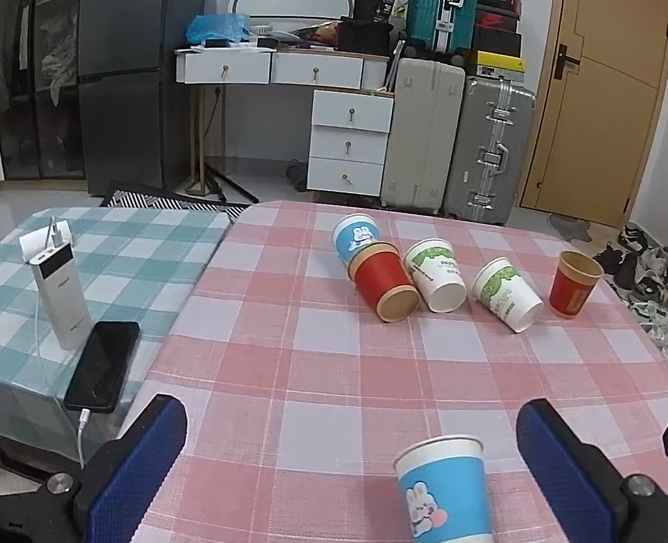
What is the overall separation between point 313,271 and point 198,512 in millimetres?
379

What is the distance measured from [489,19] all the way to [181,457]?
80.97 inches

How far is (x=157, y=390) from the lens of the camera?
358 millimetres

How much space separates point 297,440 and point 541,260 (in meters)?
0.59

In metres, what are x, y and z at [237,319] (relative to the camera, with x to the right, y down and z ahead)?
(-0.117, 0.058, 0.468)

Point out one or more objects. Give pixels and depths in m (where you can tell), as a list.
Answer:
- teal checked table (39, 292)
- blue cup (358, 241): 0.548 m
- phone (103, 363): 0.473 m
- fridge (135, 53): 1.511 m
- white desk (310, 73): 1.594 m
- pink checked table (335, 370): 0.412 m

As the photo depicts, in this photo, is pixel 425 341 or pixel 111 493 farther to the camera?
pixel 425 341

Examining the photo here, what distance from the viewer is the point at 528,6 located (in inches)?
67.56

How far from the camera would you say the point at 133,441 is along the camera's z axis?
0.08m

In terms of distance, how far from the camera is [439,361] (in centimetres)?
43.4

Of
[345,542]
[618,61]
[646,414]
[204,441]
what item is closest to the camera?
[345,542]

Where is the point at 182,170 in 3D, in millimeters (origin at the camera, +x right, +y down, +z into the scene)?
(-832, -556, 2027)

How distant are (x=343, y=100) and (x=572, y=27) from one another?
1563 millimetres

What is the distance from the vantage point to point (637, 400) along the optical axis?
1.249ft

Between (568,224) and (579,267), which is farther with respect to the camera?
(568,224)

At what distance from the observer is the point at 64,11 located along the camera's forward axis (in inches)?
57.29

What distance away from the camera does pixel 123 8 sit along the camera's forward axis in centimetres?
138.2

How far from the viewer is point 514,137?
1.64m
